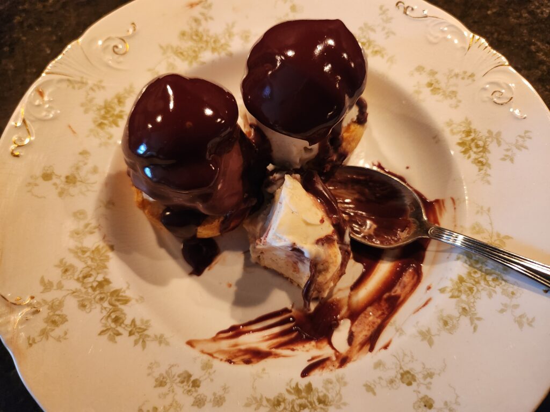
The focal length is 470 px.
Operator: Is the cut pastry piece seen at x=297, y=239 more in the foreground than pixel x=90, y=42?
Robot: Yes.
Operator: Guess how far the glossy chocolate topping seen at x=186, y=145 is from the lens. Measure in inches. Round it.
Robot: Around 6 inches.
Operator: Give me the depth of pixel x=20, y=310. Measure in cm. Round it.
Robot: Around 18 centimeters.
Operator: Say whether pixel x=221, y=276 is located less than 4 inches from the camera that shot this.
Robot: No.
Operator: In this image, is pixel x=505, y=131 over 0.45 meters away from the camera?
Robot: No.
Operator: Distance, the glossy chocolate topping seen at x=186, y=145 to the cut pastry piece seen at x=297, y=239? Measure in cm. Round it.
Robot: Around 6 centimeters.
